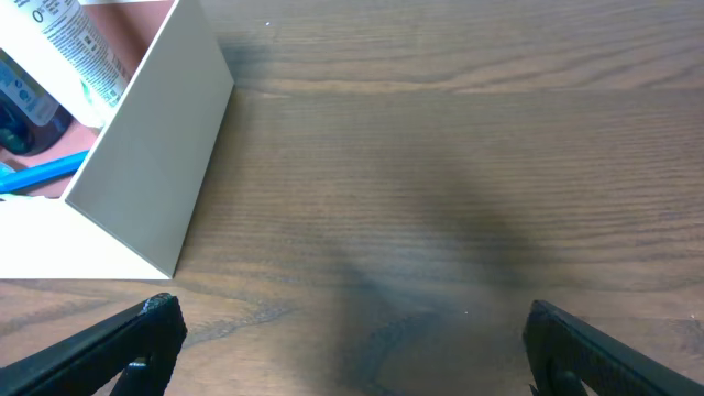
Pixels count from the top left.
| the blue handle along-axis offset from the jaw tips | 16.9 centimeters |
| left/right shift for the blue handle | left: 23.9 centimeters |
